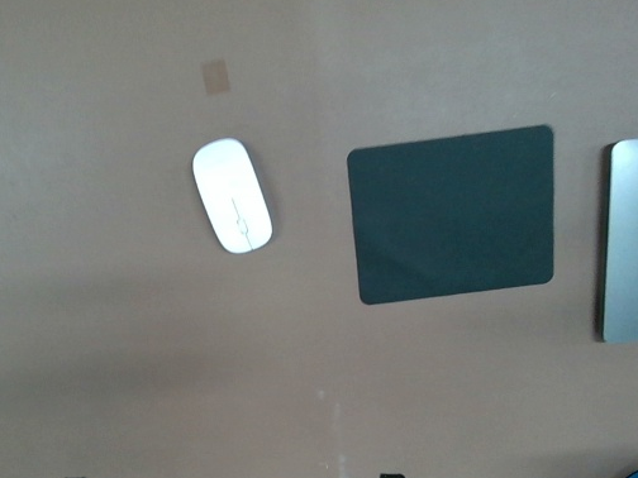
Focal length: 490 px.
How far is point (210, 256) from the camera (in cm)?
51.7
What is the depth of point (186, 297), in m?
0.528
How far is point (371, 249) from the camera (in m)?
0.513
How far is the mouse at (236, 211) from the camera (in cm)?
48.2
